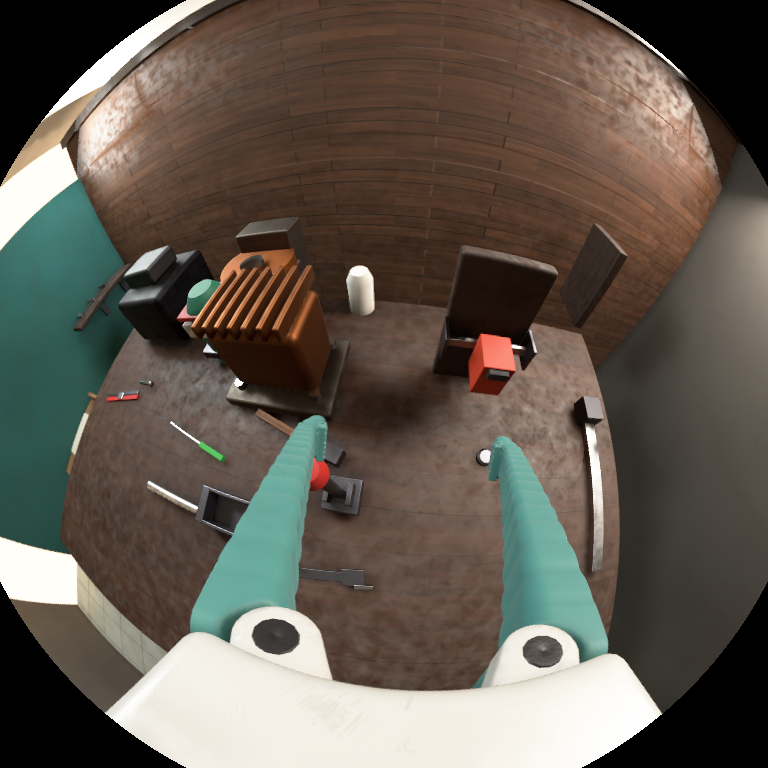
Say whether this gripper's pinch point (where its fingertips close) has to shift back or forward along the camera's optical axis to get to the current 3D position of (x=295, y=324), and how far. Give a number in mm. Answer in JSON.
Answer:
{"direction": "forward", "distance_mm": 298}

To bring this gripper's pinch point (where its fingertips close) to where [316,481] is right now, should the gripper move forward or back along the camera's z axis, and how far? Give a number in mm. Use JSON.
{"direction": "forward", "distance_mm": 59}

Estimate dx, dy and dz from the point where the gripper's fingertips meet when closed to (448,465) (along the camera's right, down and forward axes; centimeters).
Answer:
(16.3, 16.8, 43.7)

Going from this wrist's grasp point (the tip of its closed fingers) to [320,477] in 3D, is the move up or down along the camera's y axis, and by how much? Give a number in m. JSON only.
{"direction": "down", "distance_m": 0.063}

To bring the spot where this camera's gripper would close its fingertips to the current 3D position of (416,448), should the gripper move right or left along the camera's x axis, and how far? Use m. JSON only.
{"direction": "right", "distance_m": 0.069}

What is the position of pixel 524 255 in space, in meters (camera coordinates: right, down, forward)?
(0.739, -0.676, 1.116)

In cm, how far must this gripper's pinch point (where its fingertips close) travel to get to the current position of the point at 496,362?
36.6

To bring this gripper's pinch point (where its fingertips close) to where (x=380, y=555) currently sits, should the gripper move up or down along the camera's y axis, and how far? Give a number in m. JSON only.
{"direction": "down", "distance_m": 0.392}

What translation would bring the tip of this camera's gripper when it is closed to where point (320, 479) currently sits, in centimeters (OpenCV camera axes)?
(-12.2, 6.7, 6.4)

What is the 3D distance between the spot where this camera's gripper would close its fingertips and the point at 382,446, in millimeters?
485

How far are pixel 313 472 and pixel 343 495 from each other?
0.29 metres

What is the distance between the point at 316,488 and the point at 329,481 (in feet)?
0.28

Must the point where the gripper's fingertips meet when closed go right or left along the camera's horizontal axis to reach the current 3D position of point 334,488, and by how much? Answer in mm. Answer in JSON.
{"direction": "left", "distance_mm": 129}

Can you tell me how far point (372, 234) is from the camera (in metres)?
1.18

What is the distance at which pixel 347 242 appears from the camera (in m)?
1.24

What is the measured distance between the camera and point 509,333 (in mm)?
657

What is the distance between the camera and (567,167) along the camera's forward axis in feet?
2.11

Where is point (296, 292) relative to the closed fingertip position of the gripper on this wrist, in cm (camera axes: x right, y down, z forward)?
(-23.4, -28.9, 27.1)

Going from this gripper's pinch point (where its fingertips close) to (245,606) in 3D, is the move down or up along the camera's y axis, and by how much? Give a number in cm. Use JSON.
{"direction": "up", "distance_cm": 2.2}
